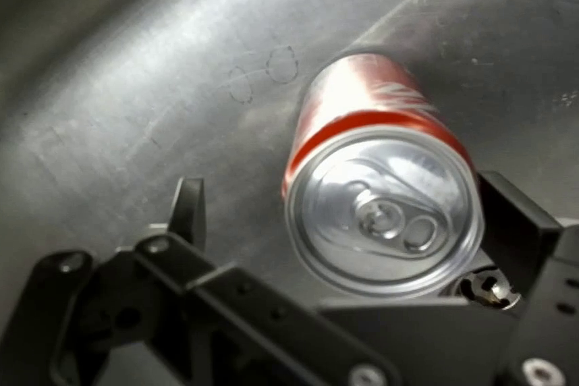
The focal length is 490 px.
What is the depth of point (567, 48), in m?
0.20
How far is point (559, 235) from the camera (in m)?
0.12
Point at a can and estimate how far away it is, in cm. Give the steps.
Position in the image: (378, 184)
Edges: (283, 193), (469, 159)
Size in pixels = √((469 − 283)² + (193 − 159)²) = 189 px
Real size ≈ 4.9 cm
Distance from the camera = focal length × real size ÷ size in pixels = 490 × 4.9 ÷ 189 = 12.7 cm
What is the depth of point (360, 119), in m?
0.13
